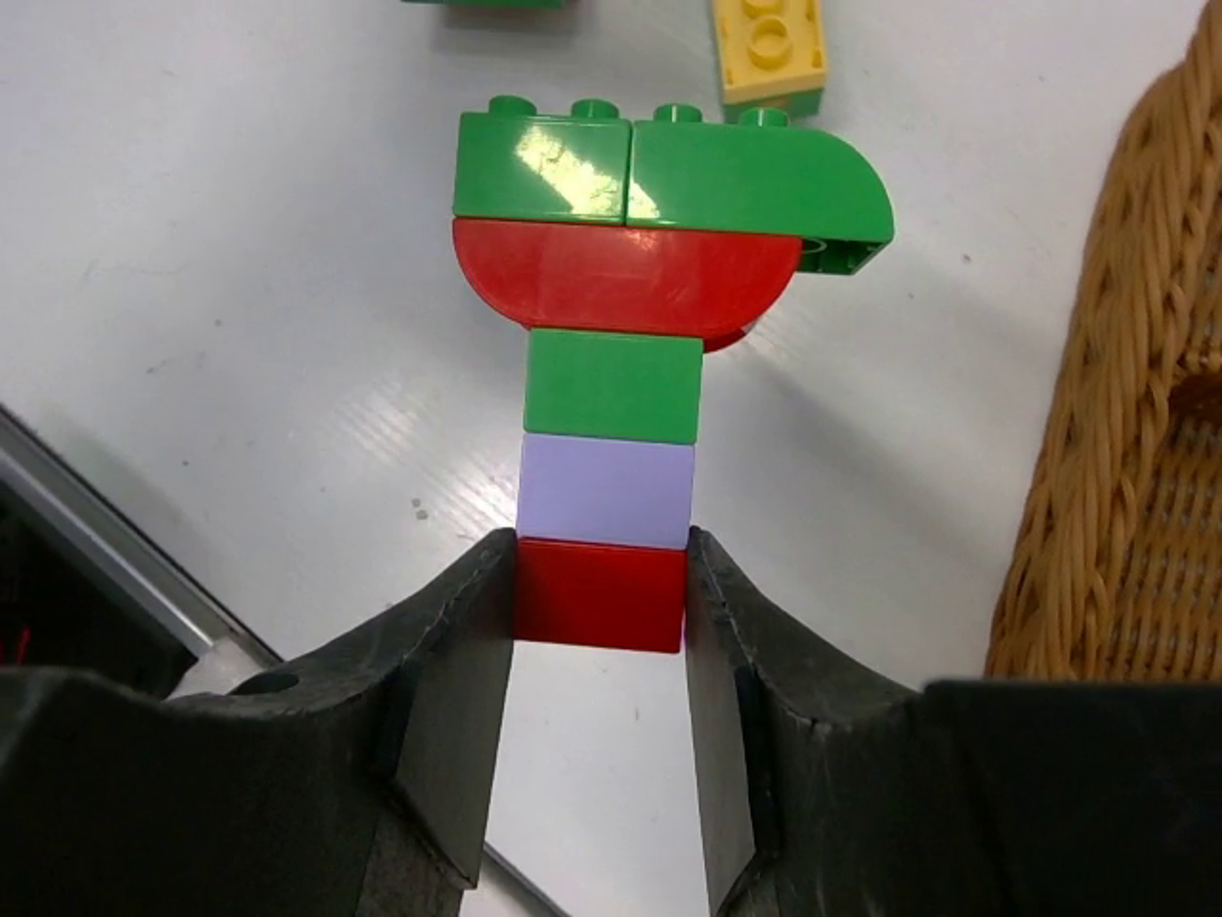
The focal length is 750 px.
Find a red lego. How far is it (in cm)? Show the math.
Pixel: (608, 597)
Edges: (595, 645), (603, 546)
Apparent span = √((603 - 595)² + (645 - 546)²) = 99 px
Real span ≈ 1.9 cm
Distance = focal length × real span / apparent span = 750 × 1.9 / 99 = 14.4 cm
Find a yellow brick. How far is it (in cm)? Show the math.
Pixel: (770, 39)
Edges: (719, 53), (824, 41)
Apparent span = √((824 - 719)² + (53 - 41)²) = 106 px
Real span ≈ 3.2 cm
Distance = focal length × real span / apparent span = 750 × 3.2 / 106 = 22.6 cm
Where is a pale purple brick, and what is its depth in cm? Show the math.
Pixel: (608, 491)
Edges: (519, 484), (691, 498)
Apparent span = √((691 - 519)² + (498 - 484)²) = 173 px
Real span ≈ 3.1 cm
Distance = focal length × real span / apparent span = 750 × 3.1 / 173 = 13.4 cm
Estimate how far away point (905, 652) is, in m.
0.264
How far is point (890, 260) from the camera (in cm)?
26.9
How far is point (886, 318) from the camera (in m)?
0.269
